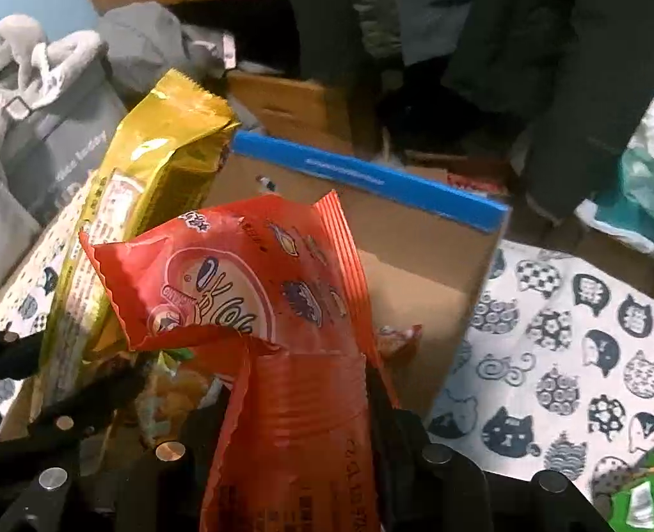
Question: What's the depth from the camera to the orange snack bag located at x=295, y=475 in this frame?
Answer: I'd estimate 7.2 centimeters.

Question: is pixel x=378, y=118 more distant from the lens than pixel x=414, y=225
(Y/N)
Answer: Y.

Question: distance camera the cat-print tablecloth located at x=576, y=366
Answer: It's roughly 25.0 centimeters from the lens.

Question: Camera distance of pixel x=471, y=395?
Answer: Estimated at 26.0 centimeters.

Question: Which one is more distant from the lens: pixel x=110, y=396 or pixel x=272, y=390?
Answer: It's pixel x=110, y=396.

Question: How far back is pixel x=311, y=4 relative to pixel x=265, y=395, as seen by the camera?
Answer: 39.5 centimeters.

